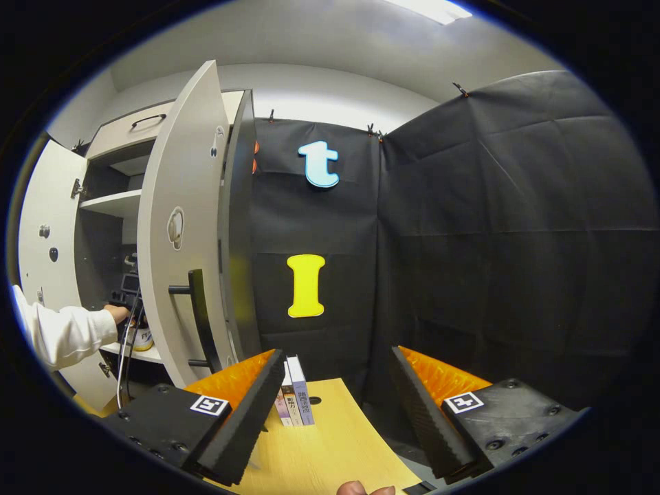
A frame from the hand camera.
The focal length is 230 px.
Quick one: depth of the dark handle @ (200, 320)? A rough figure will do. 0.17 metres
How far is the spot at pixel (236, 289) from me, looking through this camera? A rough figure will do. 0.43 metres
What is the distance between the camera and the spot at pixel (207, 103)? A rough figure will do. 0.23 metres
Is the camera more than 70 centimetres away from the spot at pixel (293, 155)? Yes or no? yes
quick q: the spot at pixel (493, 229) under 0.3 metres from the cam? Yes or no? no
